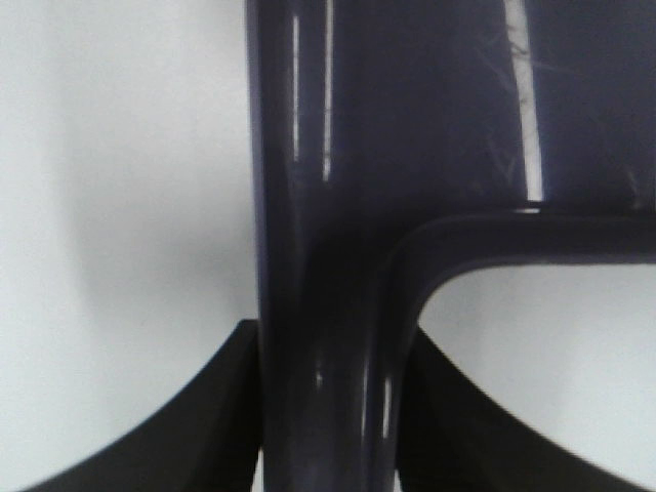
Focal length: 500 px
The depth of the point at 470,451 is 69 mm.
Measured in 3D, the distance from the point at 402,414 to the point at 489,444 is 37 mm.
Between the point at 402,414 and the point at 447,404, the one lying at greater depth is the point at 402,414.
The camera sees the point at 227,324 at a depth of 176 mm.
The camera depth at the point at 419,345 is 102 mm.
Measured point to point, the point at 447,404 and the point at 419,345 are 20 mm apart.
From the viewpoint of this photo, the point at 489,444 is 71 mm away.
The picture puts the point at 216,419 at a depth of 77 mm.
